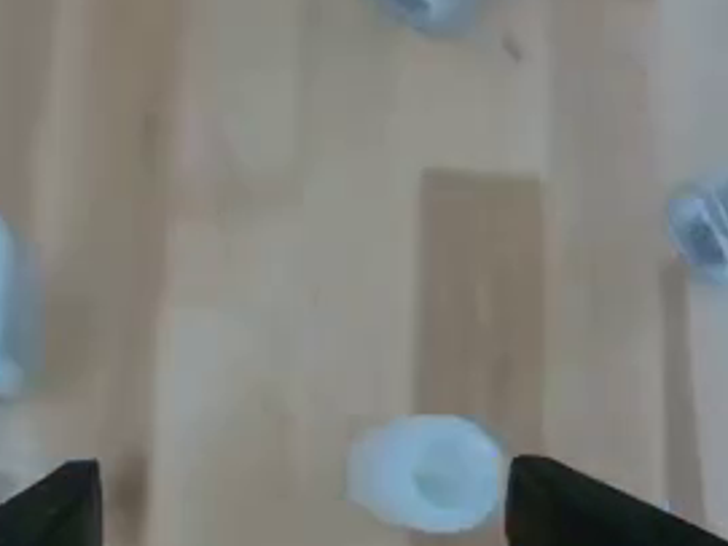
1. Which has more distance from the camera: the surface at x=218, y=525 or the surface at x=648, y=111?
the surface at x=648, y=111
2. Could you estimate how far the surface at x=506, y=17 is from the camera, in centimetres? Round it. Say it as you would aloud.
thirty-four centimetres
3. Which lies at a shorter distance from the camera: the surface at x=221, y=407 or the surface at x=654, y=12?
the surface at x=221, y=407
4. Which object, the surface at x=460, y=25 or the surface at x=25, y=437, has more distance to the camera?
the surface at x=460, y=25
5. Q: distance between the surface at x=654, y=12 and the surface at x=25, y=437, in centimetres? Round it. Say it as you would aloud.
twenty-eight centimetres
